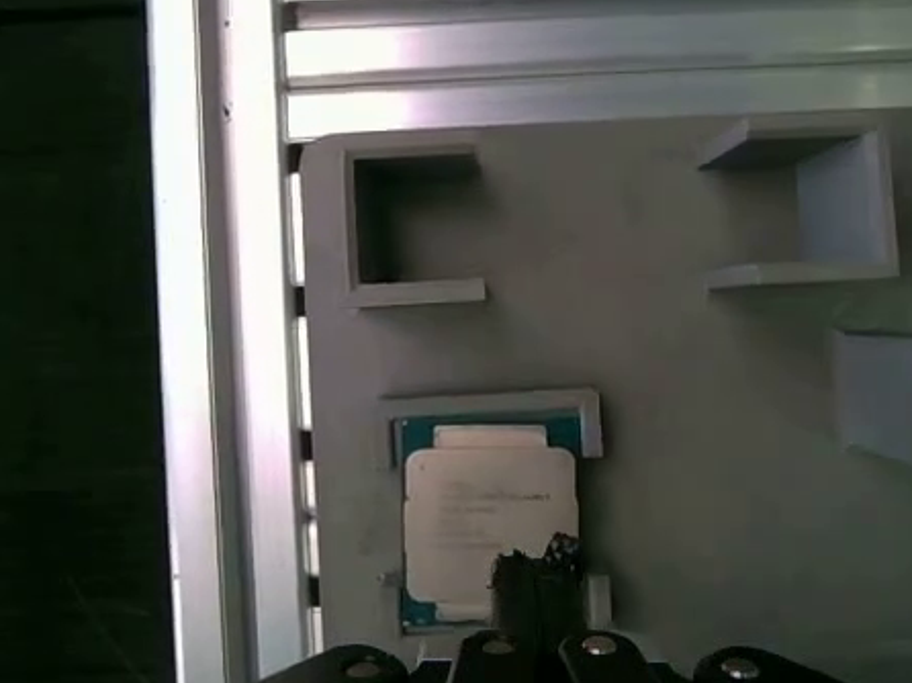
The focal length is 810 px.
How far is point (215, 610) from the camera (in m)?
0.222
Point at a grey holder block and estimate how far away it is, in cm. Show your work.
Location: (837, 160)
Edge pixels: (793, 122), (803, 284)
Size in pixels = √((803 - 793)² + (284 - 122)²) = 162 px
True size ≈ 3.7 cm
Distance = focal length × true size / size in pixels = 810 × 3.7 / 162 = 18.5 cm
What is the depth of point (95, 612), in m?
1.040
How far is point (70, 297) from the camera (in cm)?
105.7
